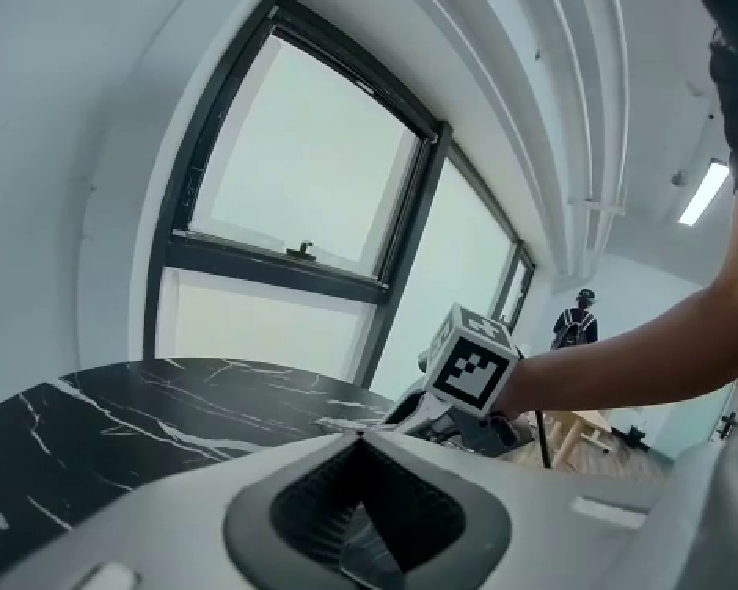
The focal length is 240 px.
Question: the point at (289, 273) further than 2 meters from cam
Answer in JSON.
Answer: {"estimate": false}

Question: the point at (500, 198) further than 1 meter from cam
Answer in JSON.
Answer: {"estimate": true}

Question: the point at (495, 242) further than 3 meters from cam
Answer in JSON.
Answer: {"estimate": false}

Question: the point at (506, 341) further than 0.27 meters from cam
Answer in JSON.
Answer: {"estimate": false}

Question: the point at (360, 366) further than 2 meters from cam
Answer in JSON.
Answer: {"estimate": false}

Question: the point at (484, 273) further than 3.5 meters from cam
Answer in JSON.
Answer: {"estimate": false}

